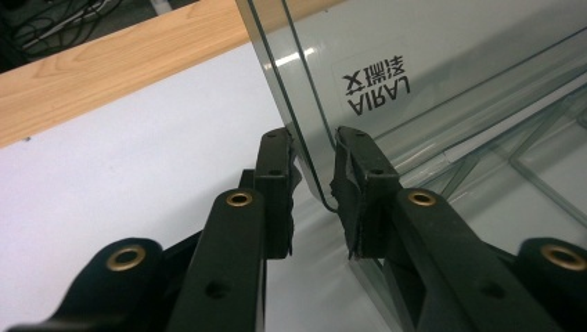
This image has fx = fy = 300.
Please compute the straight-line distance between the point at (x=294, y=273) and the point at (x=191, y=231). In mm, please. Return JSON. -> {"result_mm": 50}
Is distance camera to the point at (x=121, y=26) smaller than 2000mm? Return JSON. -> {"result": true}
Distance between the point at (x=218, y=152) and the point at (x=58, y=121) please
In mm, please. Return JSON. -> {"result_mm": 126}
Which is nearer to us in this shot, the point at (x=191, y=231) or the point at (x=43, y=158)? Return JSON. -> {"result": "point at (x=191, y=231)"}
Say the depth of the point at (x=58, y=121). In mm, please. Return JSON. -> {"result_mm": 199}
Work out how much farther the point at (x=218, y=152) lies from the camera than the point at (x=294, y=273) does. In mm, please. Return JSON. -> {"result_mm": 32}
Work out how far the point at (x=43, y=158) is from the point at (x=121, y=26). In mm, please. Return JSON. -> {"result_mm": 1431}
